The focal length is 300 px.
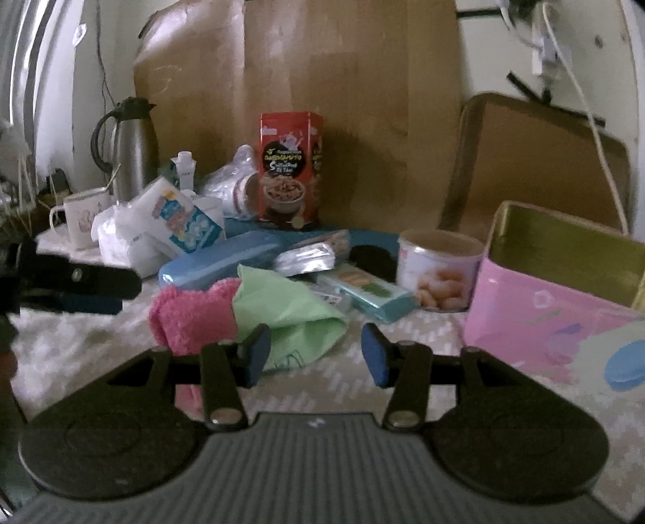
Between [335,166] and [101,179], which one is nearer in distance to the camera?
[335,166]

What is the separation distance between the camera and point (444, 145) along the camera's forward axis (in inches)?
17.07

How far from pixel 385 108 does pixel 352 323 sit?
381 millimetres

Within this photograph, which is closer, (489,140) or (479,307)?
(479,307)

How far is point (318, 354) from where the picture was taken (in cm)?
18.9

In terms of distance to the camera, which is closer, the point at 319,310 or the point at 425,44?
the point at 319,310

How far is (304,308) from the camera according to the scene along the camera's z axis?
0.199 m

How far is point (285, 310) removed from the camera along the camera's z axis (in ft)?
0.640

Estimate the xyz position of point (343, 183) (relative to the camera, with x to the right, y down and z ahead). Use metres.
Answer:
(0.050, -0.134, 0.519)

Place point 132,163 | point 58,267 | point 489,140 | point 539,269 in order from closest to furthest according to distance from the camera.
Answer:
point 58,267 → point 539,269 → point 489,140 → point 132,163

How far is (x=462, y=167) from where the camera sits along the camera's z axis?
42.9 centimetres

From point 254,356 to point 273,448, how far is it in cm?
5.1

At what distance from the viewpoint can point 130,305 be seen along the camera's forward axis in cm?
23.7

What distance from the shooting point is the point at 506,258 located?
0.369 m

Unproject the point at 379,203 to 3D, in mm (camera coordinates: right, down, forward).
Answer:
(111, -97, 509)

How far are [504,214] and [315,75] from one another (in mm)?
389

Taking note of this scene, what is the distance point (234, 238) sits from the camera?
30.5cm

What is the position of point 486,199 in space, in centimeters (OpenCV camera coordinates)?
(27.6, -9.6, 42.1)

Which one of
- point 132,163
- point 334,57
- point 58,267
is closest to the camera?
point 58,267

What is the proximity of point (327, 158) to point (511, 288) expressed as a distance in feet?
1.368

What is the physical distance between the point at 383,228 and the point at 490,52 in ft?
1.242

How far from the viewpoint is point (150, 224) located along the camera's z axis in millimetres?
261

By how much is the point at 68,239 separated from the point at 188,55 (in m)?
0.464
